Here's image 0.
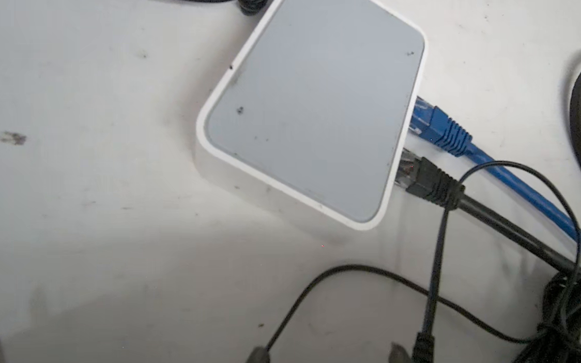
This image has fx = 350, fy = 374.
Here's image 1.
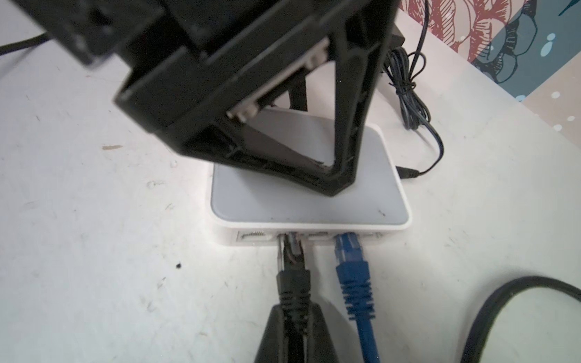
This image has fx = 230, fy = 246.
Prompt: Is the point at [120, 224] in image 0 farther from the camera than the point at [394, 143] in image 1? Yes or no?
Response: no

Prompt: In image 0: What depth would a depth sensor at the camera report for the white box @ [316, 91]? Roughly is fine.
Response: 13 cm

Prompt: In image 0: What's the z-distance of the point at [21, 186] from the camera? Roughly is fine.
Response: 12 cm

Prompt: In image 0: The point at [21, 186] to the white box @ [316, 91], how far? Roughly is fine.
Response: 10 cm

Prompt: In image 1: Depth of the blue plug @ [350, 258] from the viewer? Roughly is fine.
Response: 11 cm

